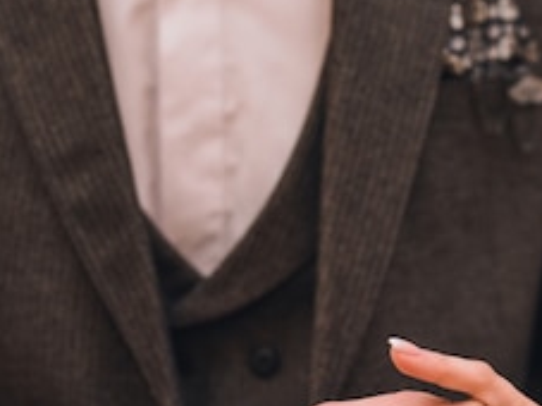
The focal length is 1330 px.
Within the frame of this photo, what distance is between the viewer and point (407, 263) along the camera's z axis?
41.6 inches

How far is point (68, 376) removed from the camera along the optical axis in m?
1.04

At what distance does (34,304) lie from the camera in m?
1.04

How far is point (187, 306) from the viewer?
1043 mm

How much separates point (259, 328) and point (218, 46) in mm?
227

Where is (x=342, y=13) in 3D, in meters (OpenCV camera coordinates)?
(0.06, -0.15, 1.06)

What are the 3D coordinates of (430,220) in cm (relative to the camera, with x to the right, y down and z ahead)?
(13, 1, 106)

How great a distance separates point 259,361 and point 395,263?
0.13 m

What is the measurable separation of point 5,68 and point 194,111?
147 millimetres

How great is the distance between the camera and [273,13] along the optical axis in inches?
43.4

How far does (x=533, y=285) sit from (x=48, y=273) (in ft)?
1.29

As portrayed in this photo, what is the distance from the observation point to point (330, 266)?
1019mm

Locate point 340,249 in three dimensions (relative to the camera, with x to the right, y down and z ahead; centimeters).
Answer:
(5, 4, 102)

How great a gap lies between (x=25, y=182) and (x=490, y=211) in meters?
0.36

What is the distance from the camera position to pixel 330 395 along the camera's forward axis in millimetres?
1022

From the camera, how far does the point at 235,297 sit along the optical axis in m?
1.04

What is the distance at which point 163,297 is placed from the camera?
41.4 inches

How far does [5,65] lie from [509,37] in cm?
39
